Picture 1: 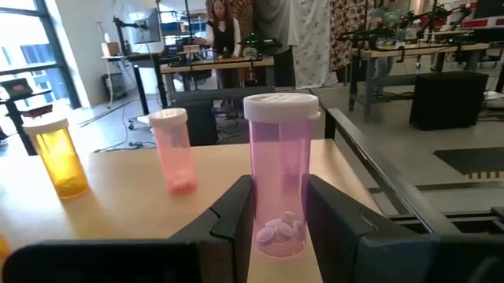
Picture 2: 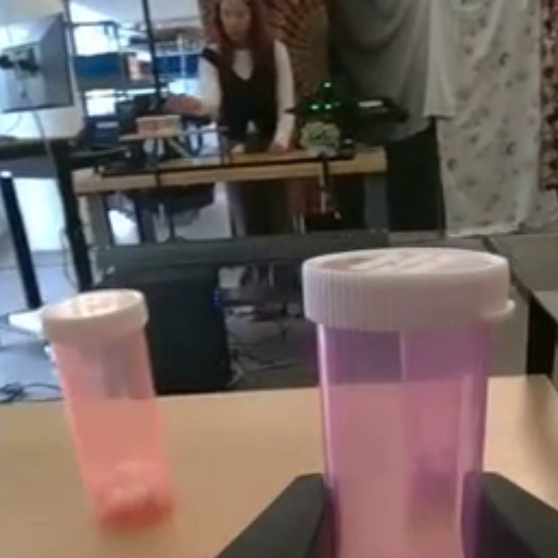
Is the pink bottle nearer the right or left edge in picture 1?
Left.
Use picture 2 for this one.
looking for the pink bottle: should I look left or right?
Left.
